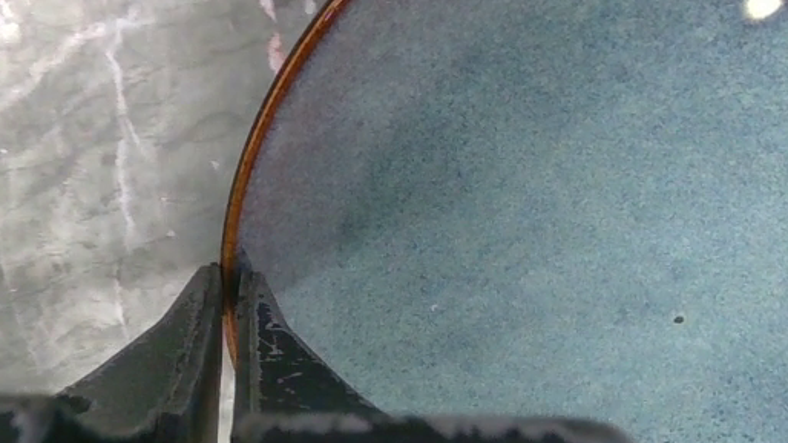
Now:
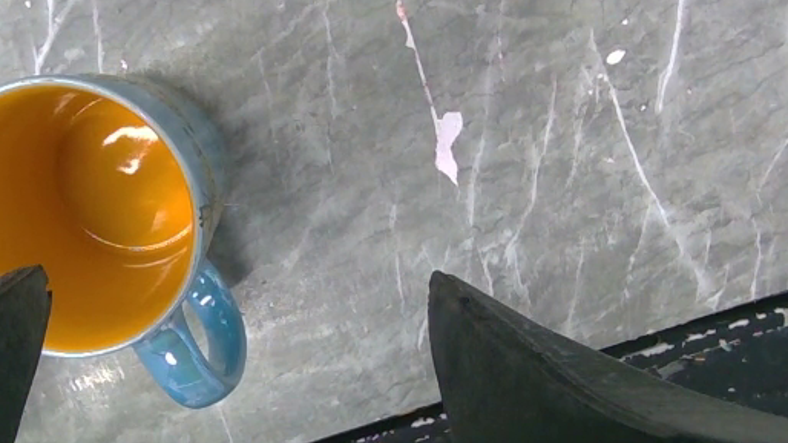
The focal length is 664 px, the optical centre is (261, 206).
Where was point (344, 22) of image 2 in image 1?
[155, 74]
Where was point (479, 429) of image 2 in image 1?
on the gripper
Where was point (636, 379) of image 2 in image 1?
on the gripper
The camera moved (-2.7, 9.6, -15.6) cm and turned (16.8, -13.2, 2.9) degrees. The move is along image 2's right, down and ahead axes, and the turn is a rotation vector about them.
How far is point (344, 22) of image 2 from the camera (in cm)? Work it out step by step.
Match in image 1: (155, 74)
Lens distortion: small
Corrected for the turn = (155, 74) rotated by (-16.8, 13.2, -2.9) degrees = (309, 273)
Disparity in y = 273 - 22 = 251 px
Pixels from centre = 273 - 206 = 67 px
Depth = (focal length * move down - pixels from centre * move ahead) / disparity = (664 * 9.6 - 67 * (-15.6)) / 251 = (6374.4 - (-1045.2)) / 251 = 7419.6 / 251 = 29.6 cm
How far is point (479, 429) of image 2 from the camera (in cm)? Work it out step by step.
Match in image 1: it moves with the camera, so can't triangulate
Depth by eye ≈ 11.3 cm
